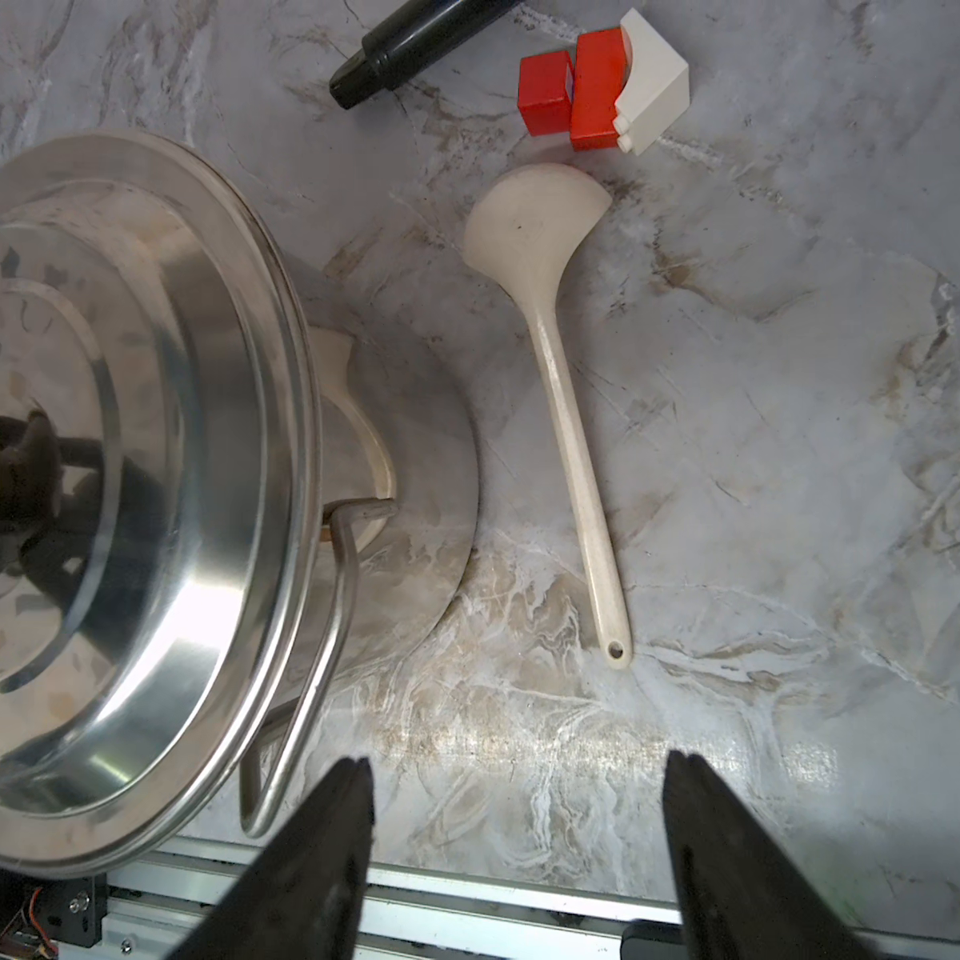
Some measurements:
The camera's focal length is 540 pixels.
Measured only along the gripper's pointing direction, how far away from the fingertips is the spoon @ (563, 398)? Reply in plain English.
23.2 cm forward.
Which way is the spoon @ (563, 398) from the gripper, left or right? Reply in plain English.
Going by the photo, right.
